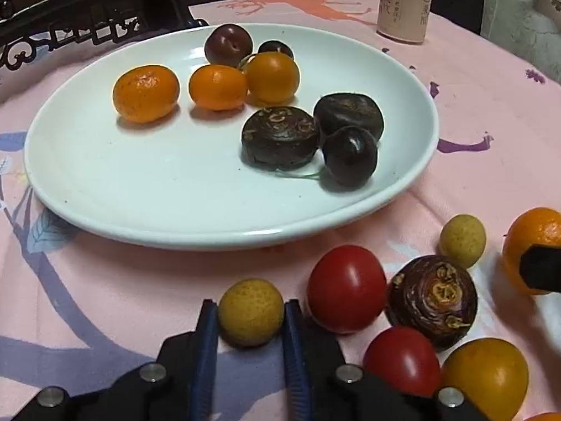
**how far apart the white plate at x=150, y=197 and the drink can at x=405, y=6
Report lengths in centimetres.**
37 cm

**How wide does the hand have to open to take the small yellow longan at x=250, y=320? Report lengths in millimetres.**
23 mm

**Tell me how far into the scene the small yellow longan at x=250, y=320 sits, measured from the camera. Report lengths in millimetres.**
112 mm

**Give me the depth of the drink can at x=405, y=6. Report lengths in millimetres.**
311 mm

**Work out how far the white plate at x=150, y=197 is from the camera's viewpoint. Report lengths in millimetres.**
171 mm

